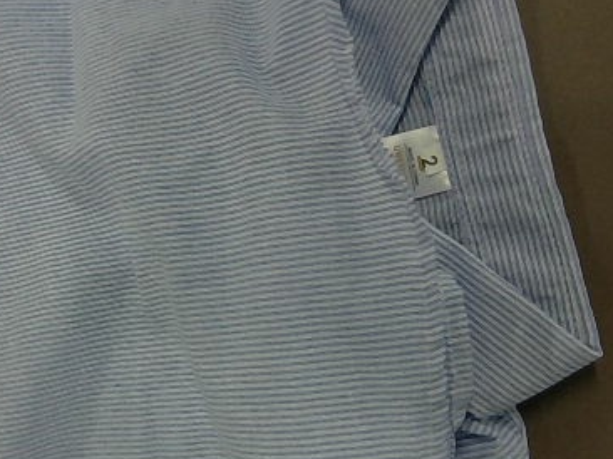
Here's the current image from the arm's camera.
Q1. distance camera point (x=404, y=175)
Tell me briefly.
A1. 305 millimeters from the camera.

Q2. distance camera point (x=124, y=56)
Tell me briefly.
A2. 318 millimeters from the camera.

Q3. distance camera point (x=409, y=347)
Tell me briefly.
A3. 261 millimeters from the camera.

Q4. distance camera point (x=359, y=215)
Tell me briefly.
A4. 270 millimeters from the camera.

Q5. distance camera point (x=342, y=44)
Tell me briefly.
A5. 279 millimeters from the camera.

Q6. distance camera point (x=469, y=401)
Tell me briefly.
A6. 268 millimeters from the camera.

